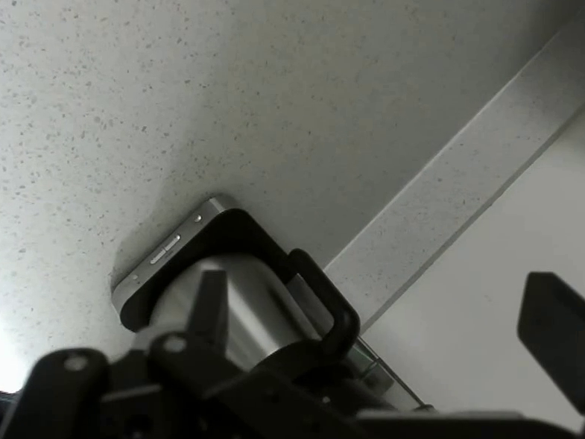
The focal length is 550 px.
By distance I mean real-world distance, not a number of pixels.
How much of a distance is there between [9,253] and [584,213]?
2.097 feet

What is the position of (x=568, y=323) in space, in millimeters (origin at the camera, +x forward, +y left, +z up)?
(137, -68, -26)

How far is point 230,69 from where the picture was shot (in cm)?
50.1

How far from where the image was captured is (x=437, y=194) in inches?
29.82

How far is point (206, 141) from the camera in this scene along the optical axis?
532 mm

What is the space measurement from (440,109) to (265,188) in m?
0.271

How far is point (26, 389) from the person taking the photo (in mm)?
96

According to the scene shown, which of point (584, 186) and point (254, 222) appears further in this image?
point (584, 186)

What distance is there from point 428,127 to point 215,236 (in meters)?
0.340

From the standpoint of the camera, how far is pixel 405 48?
0.621 meters

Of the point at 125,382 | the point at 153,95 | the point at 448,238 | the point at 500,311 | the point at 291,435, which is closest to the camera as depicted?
the point at 291,435

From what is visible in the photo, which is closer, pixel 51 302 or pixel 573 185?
pixel 51 302

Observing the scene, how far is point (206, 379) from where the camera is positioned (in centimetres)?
10.1

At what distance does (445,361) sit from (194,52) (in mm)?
463

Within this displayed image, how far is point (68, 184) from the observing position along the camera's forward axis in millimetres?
469

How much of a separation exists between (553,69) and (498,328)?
0.366 metres

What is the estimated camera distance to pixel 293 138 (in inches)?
23.58

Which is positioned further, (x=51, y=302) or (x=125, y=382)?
(x=51, y=302)

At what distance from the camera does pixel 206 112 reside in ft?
1.678

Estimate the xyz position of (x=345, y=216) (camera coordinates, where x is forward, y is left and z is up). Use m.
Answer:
(0.740, -0.071, 0.004)

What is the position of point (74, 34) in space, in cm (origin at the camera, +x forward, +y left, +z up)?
(40.5, 16.2, 13.8)

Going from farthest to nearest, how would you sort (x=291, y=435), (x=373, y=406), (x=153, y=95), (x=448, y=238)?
(x=448, y=238) → (x=153, y=95) → (x=373, y=406) → (x=291, y=435)

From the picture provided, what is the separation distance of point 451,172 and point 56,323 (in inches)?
21.12
